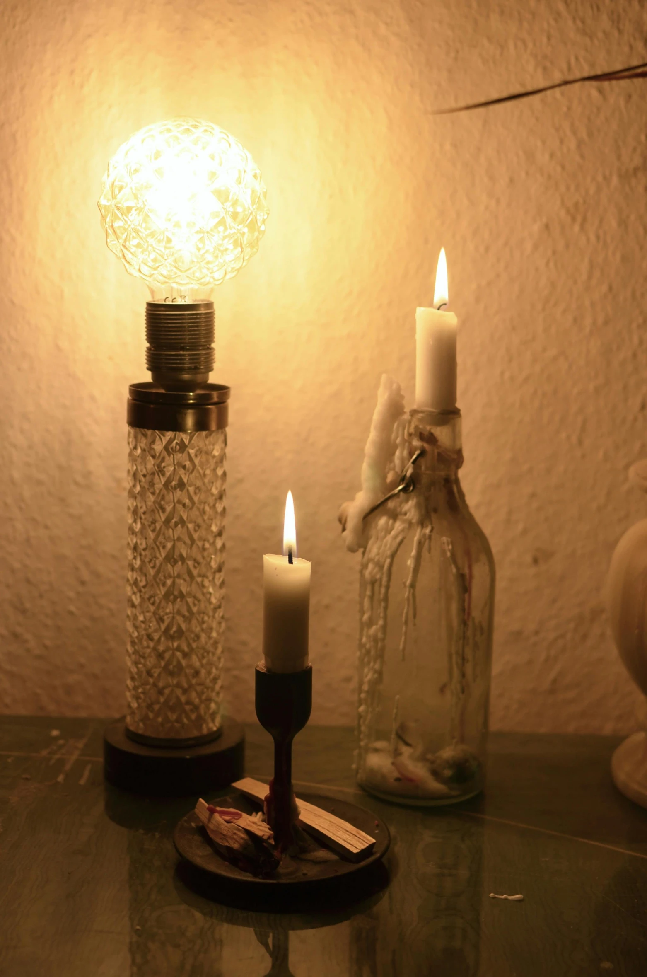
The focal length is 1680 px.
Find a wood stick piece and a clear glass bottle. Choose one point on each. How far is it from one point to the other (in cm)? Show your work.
Wood stick piece: at (319, 823), depth: about 86.9 cm
Clear glass bottle: at (424, 630), depth: about 93.1 cm
Offset in the image plane: about 11.1 cm
Depth offset = 93.1 - 86.9 = 6.2 cm
Total distance = sqrt(offset in the image plane^2 + depth offset^2) = sqrt(11.1^2 + 6.2^2) = 12.7 cm
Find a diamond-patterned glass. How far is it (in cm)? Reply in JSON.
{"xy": [176, 582], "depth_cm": 93.8}
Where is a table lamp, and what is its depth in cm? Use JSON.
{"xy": [177, 451], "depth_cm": 92.8}
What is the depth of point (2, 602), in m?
1.049
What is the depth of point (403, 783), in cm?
93.6
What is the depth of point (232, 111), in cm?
99.5
